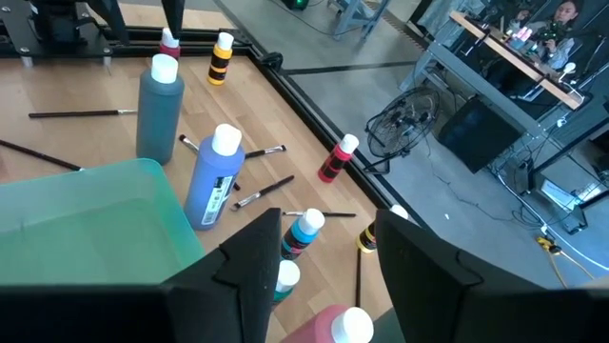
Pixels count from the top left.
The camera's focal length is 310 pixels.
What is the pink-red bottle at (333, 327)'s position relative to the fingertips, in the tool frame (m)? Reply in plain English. To get to the pink-red bottle at (333, 327): 0.014 m to the right, 0.152 m down and 0.093 m forward.
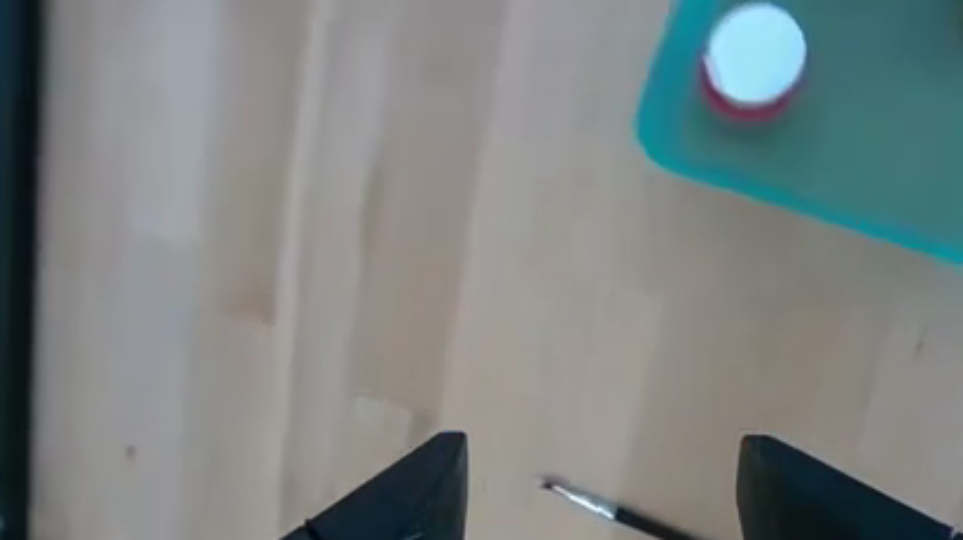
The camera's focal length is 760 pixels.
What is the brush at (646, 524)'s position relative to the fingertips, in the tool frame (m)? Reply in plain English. To get to the brush at (646, 524): 0.043 m to the right, 0.149 m down and 0.207 m forward.
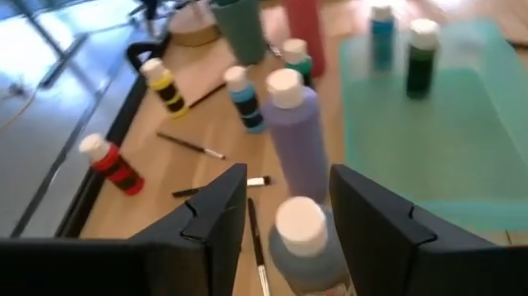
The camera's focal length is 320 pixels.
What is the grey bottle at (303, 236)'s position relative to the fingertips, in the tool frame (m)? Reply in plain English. To get to the grey bottle at (303, 236): 0.014 m to the right, 0.059 m down and 0.041 m forward.
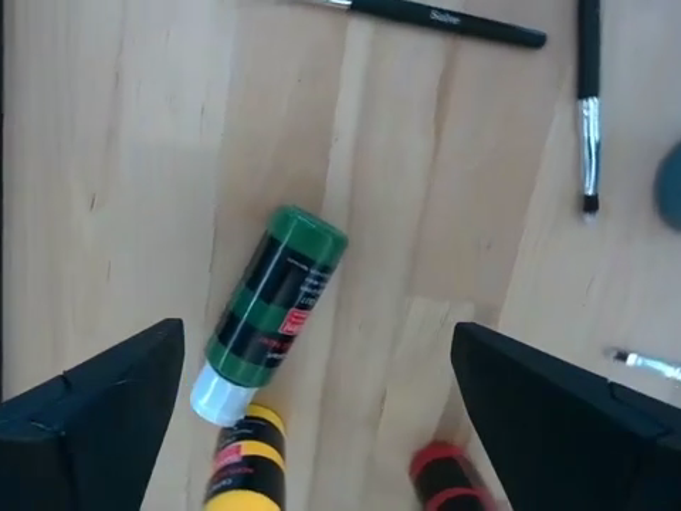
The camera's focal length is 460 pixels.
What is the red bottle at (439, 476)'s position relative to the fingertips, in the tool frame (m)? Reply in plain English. To get to the red bottle at (439, 476): 0.069 m to the right, 0.117 m down and 0.075 m forward.
